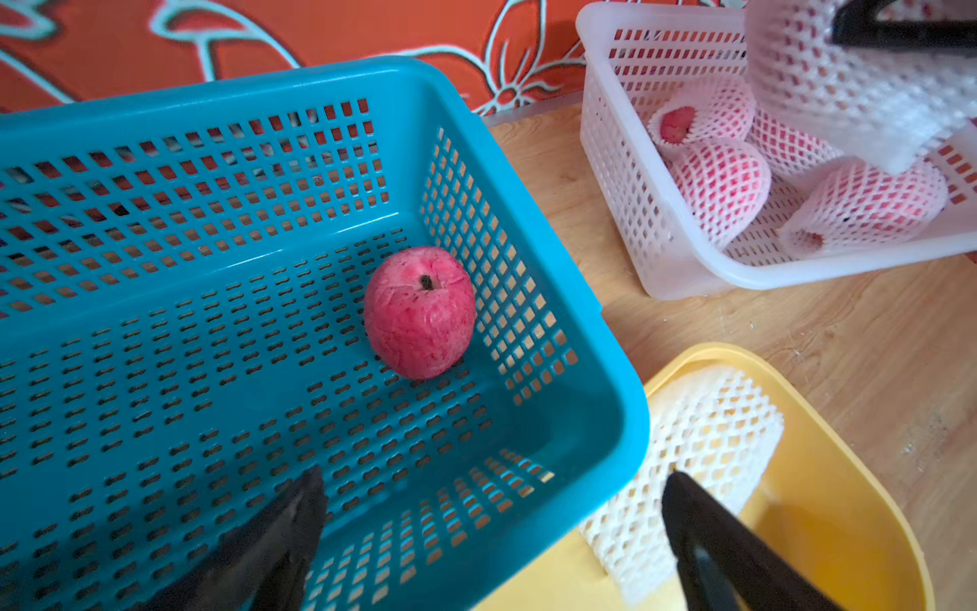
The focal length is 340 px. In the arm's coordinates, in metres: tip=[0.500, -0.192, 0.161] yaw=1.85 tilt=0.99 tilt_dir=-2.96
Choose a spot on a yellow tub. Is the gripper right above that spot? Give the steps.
Yellow tub: pixel (822, 512)
Where the gripper would land: (470, 493)
Error right in the image ≈ 0.228 m
Error up in the image ≈ -0.010 m
Image right, in the arm's axes = (cos(yaw), sin(yaw)) = (cos(1.85), sin(1.85)) = (-0.276, 0.961)
Image up, in the arm's axes = (-sin(yaw), cos(yaw)) = (-0.961, -0.276)
Move = error right × image right + error up × image up = 0.228 × (-0.276, 0.961) + (-0.010) × (-0.961, -0.276) = (-0.053, 0.222) m
Target = tip + move = (0.500, -0.192) + (-0.053, 0.222) = (0.447, 0.030) m
Distance to move = √((-0.053)² + 0.222²) = 0.228 m
Lined up (within 0.02 m)? 0.228 ≥ 0.02, so no
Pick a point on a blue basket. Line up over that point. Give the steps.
Blue basket: pixel (205, 213)
Where the gripper would land: (470, 493)
Error right in the image ≈ -0.177 m
Error up in the image ≈ 0.151 m
Image right, in the arm's axes = (cos(yaw), sin(yaw)) = (cos(1.85), sin(1.85)) = (-0.276, 0.961)
Image up, in the arm's axes = (-sin(yaw), cos(yaw)) = (-0.961, -0.276)
Move = error right × image right + error up × image up = -0.177 × (-0.276, 0.961) + 0.151 × (-0.961, -0.276) = (-0.096, -0.212) m
Target = tip + move = (0.500, -0.192) + (-0.096, -0.212) = (0.404, -0.404) m
Distance to move = √((-0.096)² + (-0.212)²) = 0.233 m
Lined up to begin with (within 0.02 m)? 0.233 ≥ 0.02, so no
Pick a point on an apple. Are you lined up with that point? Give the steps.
Apple: pixel (419, 304)
Where the gripper would land: (470, 493)
Error right in the image ≈ -0.033 m
Error up in the image ≈ 0.084 m
Image right, in the arm's axes = (cos(yaw), sin(yaw)) = (cos(1.85), sin(1.85)) = (-0.276, 0.961)
Image up, in the arm's axes = (-sin(yaw), cos(yaw)) = (-0.961, -0.276)
Move = error right × image right + error up × image up = -0.033 × (-0.276, 0.961) + 0.084 × (-0.961, -0.276) = (-0.072, -0.055) m
Target = tip + move = (0.500, -0.192) + (-0.072, -0.055) = (0.428, -0.247) m
Distance to move = √((-0.072)² + (-0.055)²) = 0.091 m
Lined up (within 0.02 m)? 0.091 ≥ 0.02, so no
